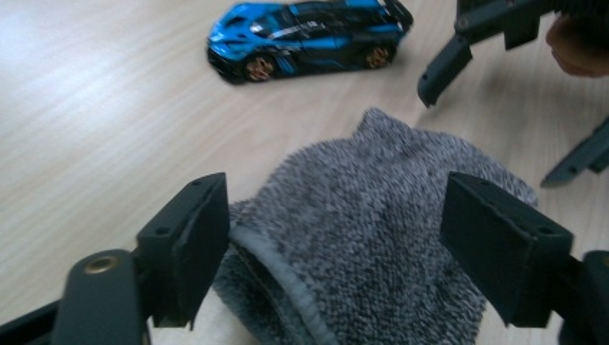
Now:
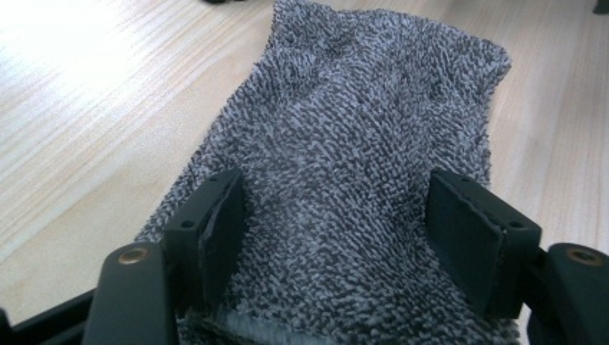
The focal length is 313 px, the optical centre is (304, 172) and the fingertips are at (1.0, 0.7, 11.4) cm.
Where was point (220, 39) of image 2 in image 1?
[240, 115]
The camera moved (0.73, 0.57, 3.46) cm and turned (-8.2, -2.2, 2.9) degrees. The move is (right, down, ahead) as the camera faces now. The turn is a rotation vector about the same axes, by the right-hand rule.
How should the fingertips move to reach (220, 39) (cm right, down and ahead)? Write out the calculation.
In image 1: (240, 115)
Lens distortion: small
With the camera's turn undone = (240, 115) rotated by (8.2, 2.2, -2.9) degrees = (246, 71)
Parallax in y = 71 - 39 = 32 px
Pixels from centre = 71 - 172 = -101 px
Depth = (focal length · move down - pixels from centre · move ahead) / parallax = (313 · 0.57 - (-101) · 3.46) / 32 = (178.41 - (-349.46)) / 32 = 527.87 / 32 = 16.5 cm
Right of the camera = (x - centre x) · depth / focal length = (220 - 304) · 16.5 / 313 = -4.4 cm
Down from the camera = (y - centre y) · depth / focal length = (39 - 172) · 16.5 / 313 = -7.0 cm
Offset = (right, down, depth) - fingertips = (-4.4, -7.0, 16.5) - (1.0, 0.7, 11.4) = (-5.4, -7.7, 5.1) cm
If I closed now, would that point be between the fingertips? no
